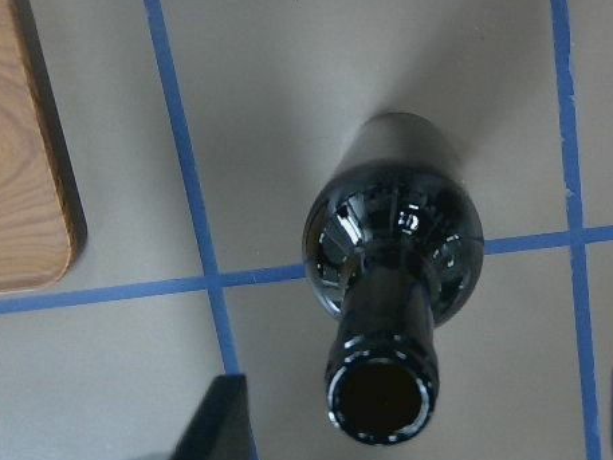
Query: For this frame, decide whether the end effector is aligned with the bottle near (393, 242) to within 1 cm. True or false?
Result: False
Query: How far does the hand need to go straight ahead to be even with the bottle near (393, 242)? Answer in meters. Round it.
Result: About 0.07 m along the axis.
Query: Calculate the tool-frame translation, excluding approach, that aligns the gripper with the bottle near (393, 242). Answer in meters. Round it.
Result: Move 0.01 m to the left and 0.02 m up.
